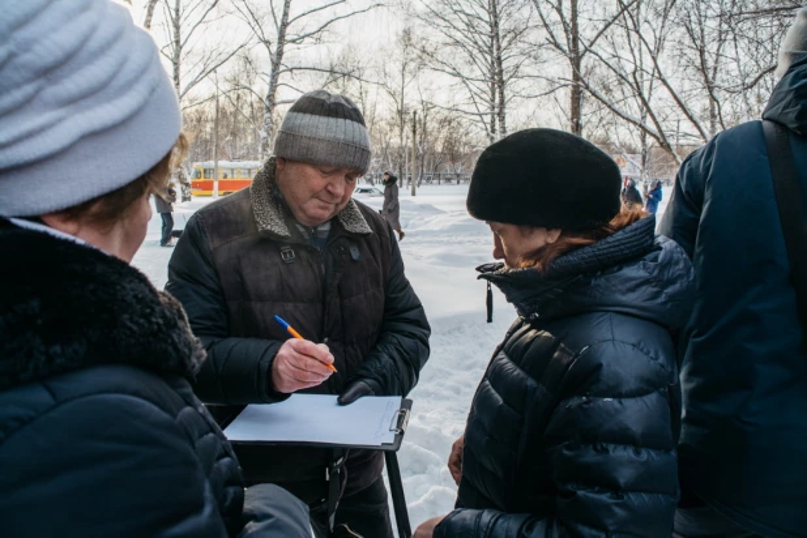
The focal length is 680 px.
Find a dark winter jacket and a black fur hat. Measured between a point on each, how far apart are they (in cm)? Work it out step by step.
Dark winter jacket: pixel (307, 295), depth ≈ 147.7 cm
Black fur hat: pixel (545, 182), depth ≈ 113.6 cm
Difference across the image ≈ 48.8 cm
Depth difference = 147.7 - 113.6 = 34.1 cm
Straight-line distance = √(difference across the image² + depth difference²) = √(48.8² + 34.1²) = 59.5 cm
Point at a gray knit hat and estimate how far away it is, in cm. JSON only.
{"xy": [324, 132], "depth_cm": 150.5}
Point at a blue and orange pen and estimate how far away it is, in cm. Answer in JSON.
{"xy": [295, 334], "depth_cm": 131.6}
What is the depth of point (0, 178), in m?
0.745
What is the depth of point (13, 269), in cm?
70.1
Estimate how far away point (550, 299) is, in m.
1.125
